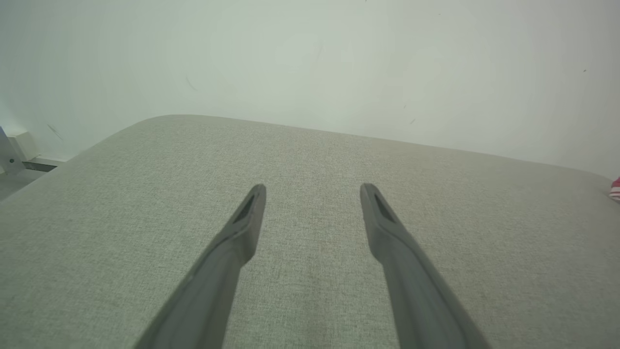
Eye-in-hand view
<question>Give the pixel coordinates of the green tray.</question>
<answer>I can't find the green tray in this picture.</answer>
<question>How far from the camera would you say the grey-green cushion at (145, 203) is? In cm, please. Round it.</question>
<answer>The camera is 25 cm from the grey-green cushion at (145, 203).</answer>
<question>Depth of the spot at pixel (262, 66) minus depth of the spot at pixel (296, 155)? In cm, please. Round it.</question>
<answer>Depth difference is 23 cm.</answer>
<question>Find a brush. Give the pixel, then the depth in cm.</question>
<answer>I can't spot any brush.</answer>
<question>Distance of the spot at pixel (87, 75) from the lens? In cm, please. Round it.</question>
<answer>It's about 60 cm away.</answer>
